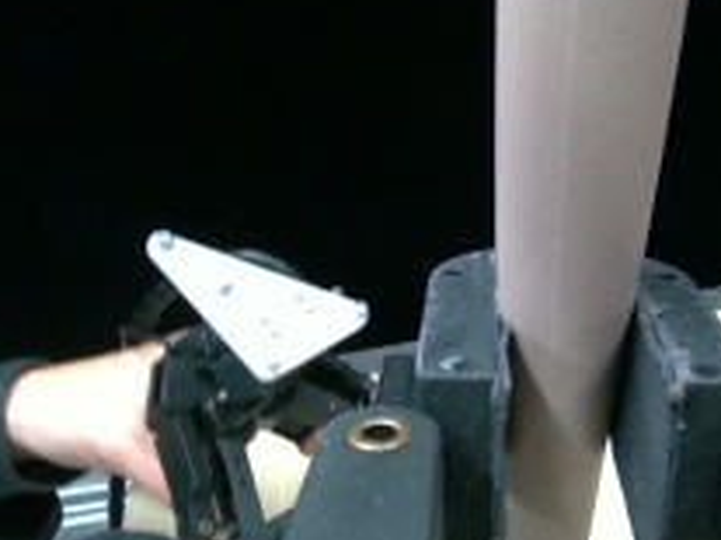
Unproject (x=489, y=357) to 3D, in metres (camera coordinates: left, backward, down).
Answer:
(-0.014, -0.079, 0.009)

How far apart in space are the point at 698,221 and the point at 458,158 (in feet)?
1.551

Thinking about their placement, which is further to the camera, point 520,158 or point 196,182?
point 196,182

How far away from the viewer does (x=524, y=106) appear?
7.1cm

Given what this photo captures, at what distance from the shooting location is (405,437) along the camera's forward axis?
0.071m

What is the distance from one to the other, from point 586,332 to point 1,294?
1300mm

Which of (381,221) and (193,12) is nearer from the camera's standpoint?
(193,12)

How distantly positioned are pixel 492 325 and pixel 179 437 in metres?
0.274

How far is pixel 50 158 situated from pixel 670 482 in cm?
116.2

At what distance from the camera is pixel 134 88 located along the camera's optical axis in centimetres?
107.6

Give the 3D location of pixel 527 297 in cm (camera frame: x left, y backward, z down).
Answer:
(-1.9, -8.2, 0.3)

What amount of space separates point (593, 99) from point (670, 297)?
31 mm

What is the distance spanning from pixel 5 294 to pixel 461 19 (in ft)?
2.649

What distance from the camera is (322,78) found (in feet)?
3.556

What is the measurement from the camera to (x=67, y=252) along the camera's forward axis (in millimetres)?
1217

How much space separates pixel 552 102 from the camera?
69 mm

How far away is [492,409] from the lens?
7.5cm

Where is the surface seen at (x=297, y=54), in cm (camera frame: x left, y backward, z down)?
(8.2, -106.3, -29.8)

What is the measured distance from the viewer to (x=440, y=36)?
41.83 inches

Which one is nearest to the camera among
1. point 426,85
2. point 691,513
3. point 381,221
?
point 691,513

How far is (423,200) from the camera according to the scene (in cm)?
120.3

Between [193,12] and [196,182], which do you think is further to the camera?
[196,182]

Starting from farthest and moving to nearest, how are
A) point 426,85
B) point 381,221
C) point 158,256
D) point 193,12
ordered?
point 381,221 > point 426,85 > point 193,12 > point 158,256
